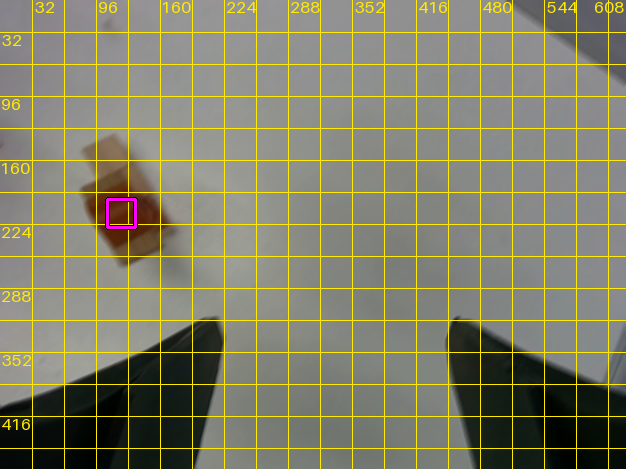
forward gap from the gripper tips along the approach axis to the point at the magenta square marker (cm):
13
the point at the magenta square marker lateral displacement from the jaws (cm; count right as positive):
-14
